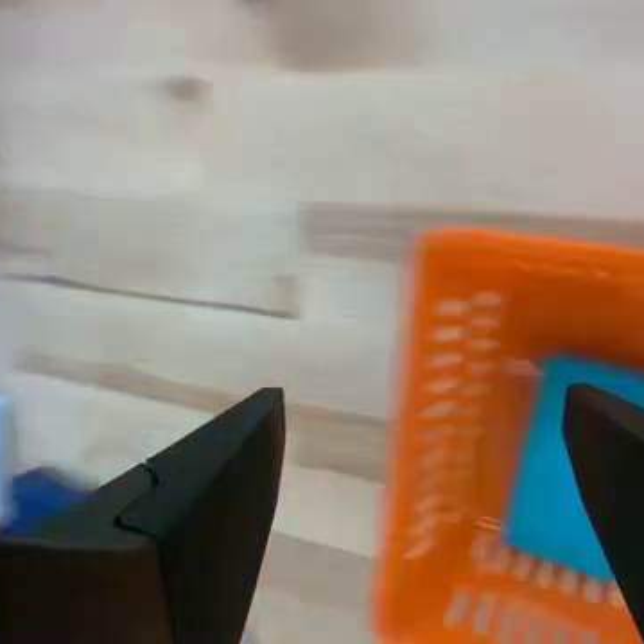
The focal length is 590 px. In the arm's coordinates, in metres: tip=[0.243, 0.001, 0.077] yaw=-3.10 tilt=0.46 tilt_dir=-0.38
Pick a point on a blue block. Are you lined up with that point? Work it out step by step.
Blue block: at (551, 531)
Spot straight below the gripper: (529, 339)
Offset right in the image ≈ 0.013 m
Offset up in the image ≈ -0.053 m
Image right, in the arm's axes = (cos(yaw), sin(yaw)) = (cos(-3.10), sin(-3.10)) = (-0.999, -0.042)
Image up, in the arm's axes = (-sin(yaw), cos(yaw)) = (0.042, -0.999)
Move = offset right × image right + offset up × image up = 0.013 × (-0.999, -0.042) + (-0.053) × (0.042, -0.999) = (-0.015, 0.052) m
New position = tip + move = (0.243, 0.001) + (-0.015, 0.052) = (0.228, 0.053) m
Length of the move = √((-0.015)² + 0.052²) = 0.054 m
Lined up (within 0.02 m)? 0.054 ≥ 0.02, so no
